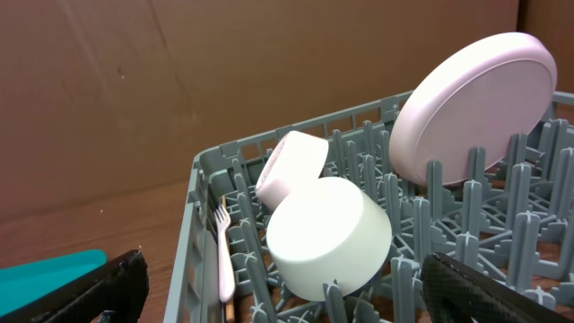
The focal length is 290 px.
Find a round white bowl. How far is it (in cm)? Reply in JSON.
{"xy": [327, 238], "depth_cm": 23.4}
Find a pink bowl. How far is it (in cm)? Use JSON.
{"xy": [291, 166], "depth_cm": 33.9}
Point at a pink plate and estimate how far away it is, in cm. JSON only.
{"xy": [471, 107], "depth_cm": 27.8}
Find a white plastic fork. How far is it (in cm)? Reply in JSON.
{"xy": [221, 256], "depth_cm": 32.9}
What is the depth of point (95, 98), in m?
0.558
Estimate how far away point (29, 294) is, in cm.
40.0
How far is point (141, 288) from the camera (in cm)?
9.1
